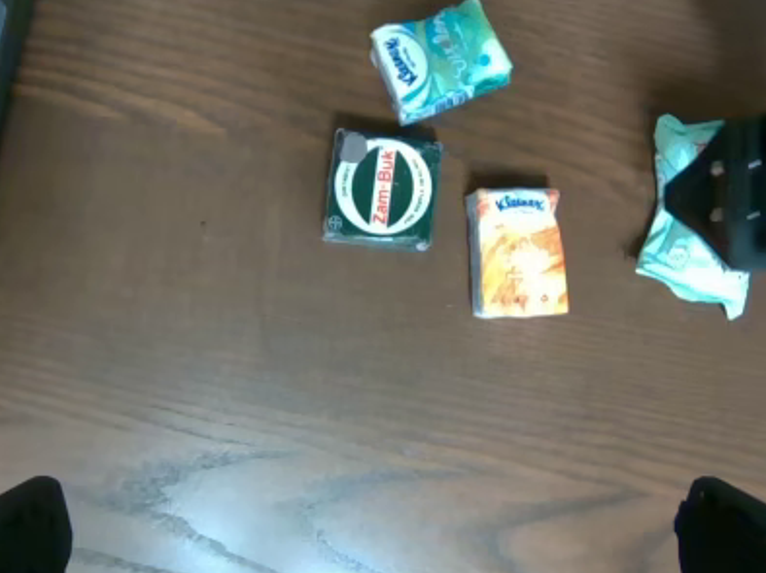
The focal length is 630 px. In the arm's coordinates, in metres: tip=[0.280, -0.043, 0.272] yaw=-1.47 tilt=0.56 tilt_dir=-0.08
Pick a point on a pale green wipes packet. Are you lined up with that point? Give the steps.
Pale green wipes packet: at (438, 55)
Where the gripper would land: (312, 393)
Gap right in the image ≈ 0.065 m
Gap up in the image ≈ 0.193 m
Image right, in the arm's axes = (cos(yaw), sin(yaw)) = (cos(-1.47), sin(-1.47)) = (0.101, -0.995)
Image up, in the arm's axes = (-sin(yaw), cos(yaw)) = (0.995, 0.101)
Move = gap right × image right + gap up × image up = 0.065 × (0.101, -0.995) + 0.193 × (0.995, 0.101) = (0.199, -0.045) m
Goal = tip + move = (0.280, -0.043) + (0.199, -0.045) = (0.479, -0.088) m
Distance to move = √(0.199² + (-0.045)²) = 0.204 m
Lined up (within 0.02 m)? 0.204 ≥ 0.02, so no
